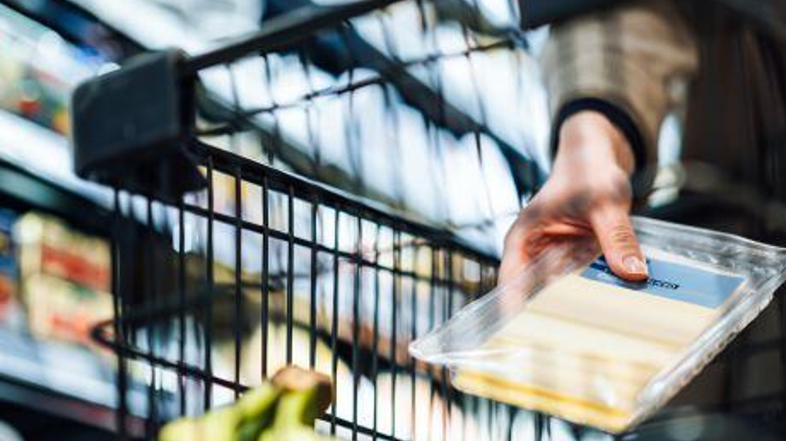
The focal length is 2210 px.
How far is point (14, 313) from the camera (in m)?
2.186
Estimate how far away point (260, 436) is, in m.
0.995
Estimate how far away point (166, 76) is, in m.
1.019
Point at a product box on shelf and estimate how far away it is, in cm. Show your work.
Position in the image: (62, 279)
Edge pixels: (41, 214), (82, 342)
Size in pixels = √((82 − 41)² + (342 − 214)²) = 134 px
Actual size ≈ 13.8 cm
Depth = focal length × actual size ÷ size in pixels = 2210 × 13.8 ÷ 134 = 227.6 cm
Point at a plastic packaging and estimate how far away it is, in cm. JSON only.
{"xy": [609, 323], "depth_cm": 111.4}
